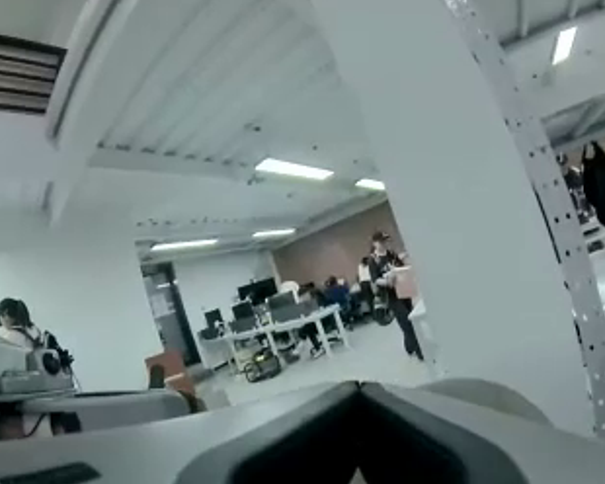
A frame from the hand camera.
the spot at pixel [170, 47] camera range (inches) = 63.8
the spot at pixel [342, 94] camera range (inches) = 102.0
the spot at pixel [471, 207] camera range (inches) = 15.2
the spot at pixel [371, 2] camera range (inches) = 17.8
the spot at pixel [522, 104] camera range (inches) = 14.8
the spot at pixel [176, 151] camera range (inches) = 113.0
